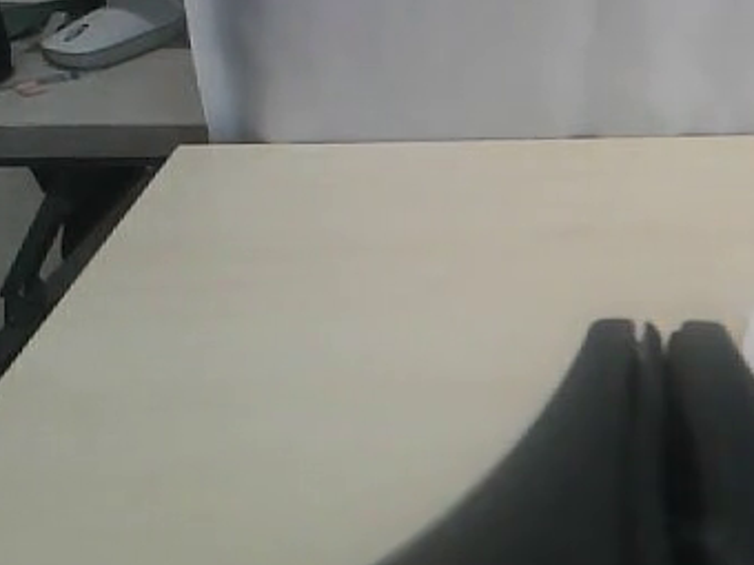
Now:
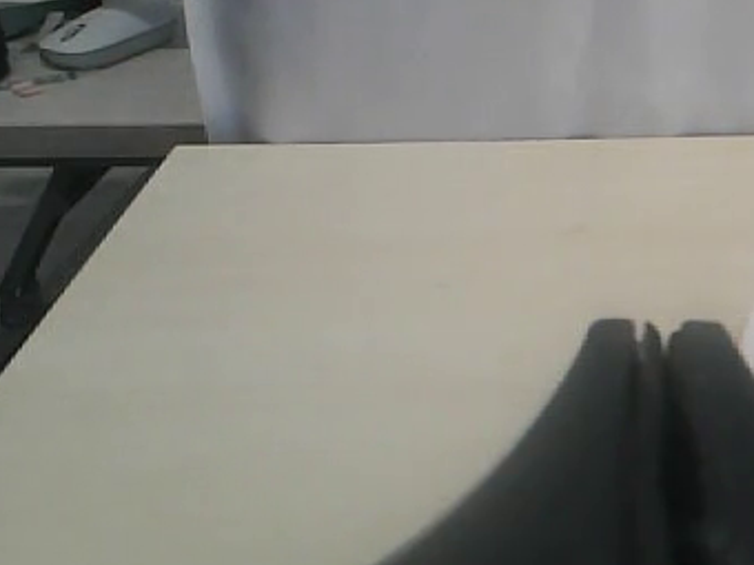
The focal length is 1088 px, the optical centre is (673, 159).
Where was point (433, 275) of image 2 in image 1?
[434, 275]
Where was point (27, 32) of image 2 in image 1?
[30, 32]
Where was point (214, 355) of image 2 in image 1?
[214, 354]
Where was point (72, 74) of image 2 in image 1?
[75, 73]
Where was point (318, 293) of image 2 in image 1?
[319, 292]
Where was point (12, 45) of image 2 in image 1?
[15, 45]
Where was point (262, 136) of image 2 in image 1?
[264, 135]
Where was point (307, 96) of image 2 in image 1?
[308, 96]
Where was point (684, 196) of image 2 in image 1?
[685, 195]
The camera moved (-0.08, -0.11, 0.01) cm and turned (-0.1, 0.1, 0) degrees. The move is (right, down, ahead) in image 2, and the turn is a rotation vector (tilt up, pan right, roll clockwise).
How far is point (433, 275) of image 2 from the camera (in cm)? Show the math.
Same point in image 1: (434, 275)
Lens distortion: small
Corrected for the turn = (434, 275) rotated by (0.1, -0.1, 0) degrees = (432, 273)
Shift in y = 273 - 275 = -2 px, too small to triangulate
Depth ≈ 56.4 cm
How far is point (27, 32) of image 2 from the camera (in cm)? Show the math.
Same point in image 1: (30, 32)
Lens distortion: too large to triangulate
Depth ≈ 117.9 cm
